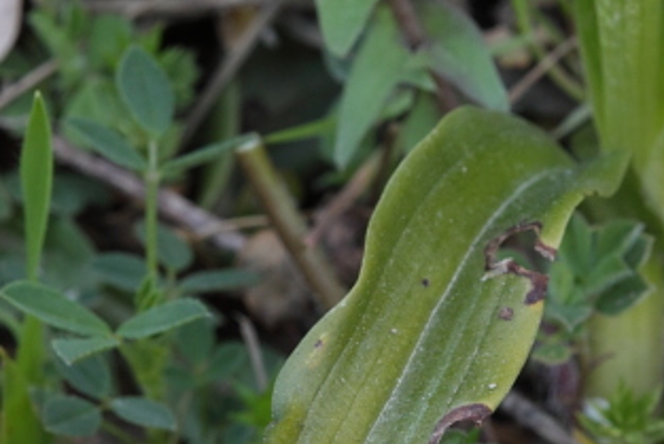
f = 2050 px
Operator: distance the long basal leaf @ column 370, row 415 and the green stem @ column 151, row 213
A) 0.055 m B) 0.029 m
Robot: A
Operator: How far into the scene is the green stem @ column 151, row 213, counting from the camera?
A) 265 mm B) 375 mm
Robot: A
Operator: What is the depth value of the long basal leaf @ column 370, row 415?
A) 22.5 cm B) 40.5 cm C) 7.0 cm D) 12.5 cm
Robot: A
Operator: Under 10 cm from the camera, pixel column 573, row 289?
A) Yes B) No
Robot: B
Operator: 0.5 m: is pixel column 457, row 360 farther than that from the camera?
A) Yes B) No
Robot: B
